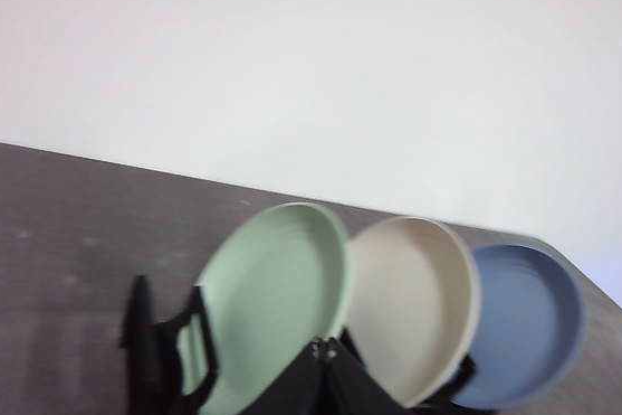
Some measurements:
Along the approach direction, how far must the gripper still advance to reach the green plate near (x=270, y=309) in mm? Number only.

292

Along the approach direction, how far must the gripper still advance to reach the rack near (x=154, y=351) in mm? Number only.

216

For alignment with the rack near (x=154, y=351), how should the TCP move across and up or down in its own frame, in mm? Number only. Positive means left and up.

(+126, -131)

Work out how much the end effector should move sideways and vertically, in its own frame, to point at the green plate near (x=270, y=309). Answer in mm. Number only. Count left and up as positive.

(+47, -135)

